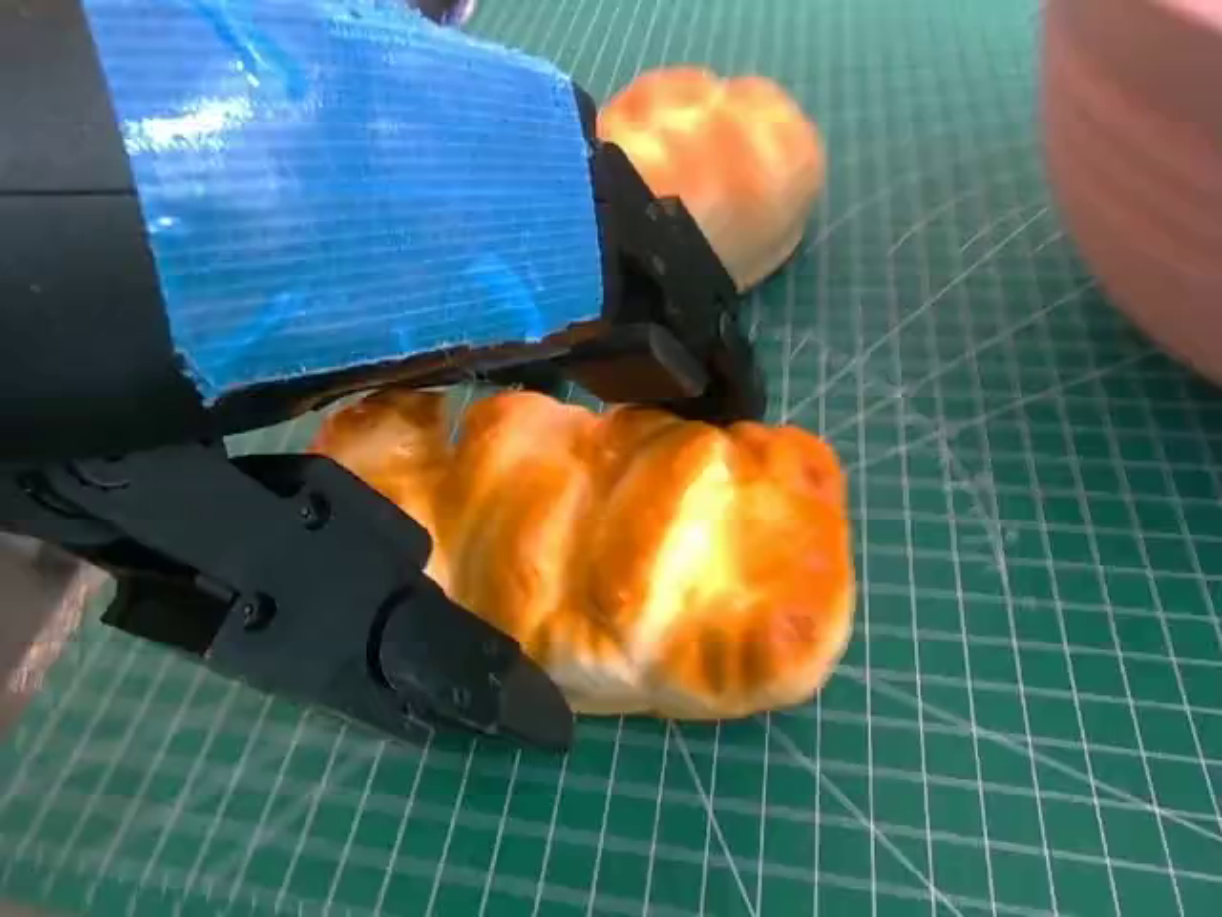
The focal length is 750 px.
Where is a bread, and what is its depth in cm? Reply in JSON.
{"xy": [732, 148], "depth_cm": 19.7}
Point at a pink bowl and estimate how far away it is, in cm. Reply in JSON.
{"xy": [1131, 65], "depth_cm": 12.9}
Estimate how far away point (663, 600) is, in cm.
12.2
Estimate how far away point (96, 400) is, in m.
0.055
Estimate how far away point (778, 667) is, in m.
0.120
